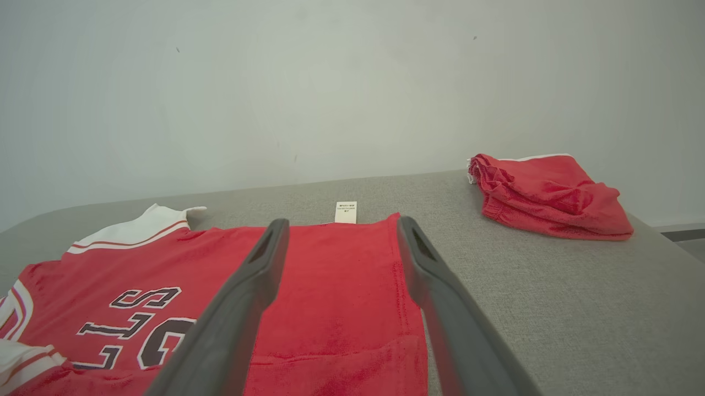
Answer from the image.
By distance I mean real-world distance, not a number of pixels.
**Question:** how far the point at (312,299) from the point at (570,300)
Write numbers in words.
**Answer:** twenty-two centimetres

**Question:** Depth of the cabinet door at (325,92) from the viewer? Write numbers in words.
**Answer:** no cabinet door in this image

**Question:** Tell me the distance from the camera to the point at (641,281). Write numbers in words.
**Answer:** twenty-three centimetres

